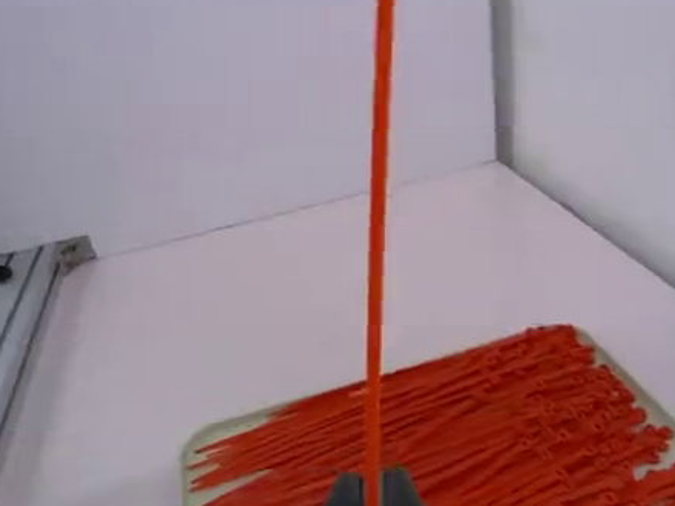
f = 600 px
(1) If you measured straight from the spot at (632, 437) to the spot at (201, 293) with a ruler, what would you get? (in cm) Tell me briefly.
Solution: Estimated: 49.1 centimetres.
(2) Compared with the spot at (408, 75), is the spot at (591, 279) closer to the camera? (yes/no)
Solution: Yes.
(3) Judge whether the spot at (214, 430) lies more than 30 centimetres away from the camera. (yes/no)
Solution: Yes.
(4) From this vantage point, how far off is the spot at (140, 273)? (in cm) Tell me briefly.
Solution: About 79.4 centimetres.
